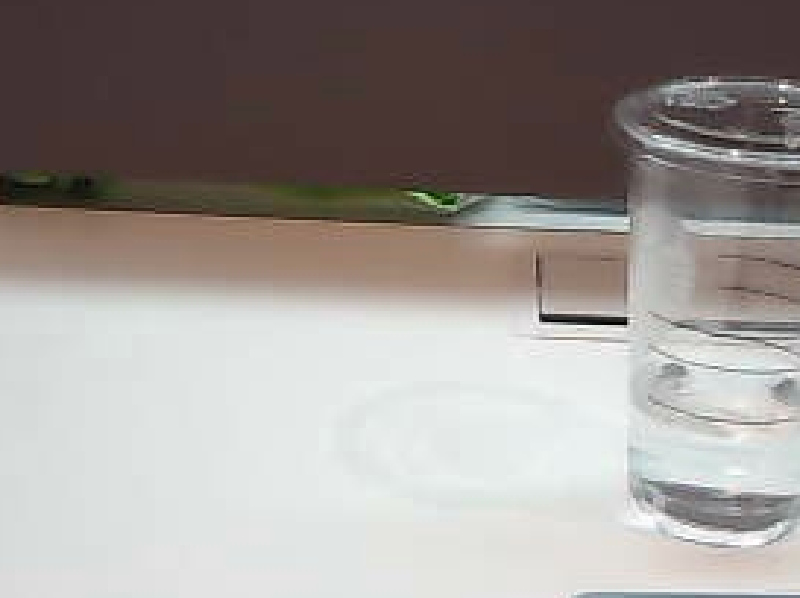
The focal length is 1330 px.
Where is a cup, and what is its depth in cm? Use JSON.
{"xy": [757, 174], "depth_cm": 39.2}
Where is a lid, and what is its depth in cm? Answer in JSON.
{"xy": [725, 124], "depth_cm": 41.7}
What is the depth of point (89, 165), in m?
0.73
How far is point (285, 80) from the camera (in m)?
0.71
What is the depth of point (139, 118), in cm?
71.8
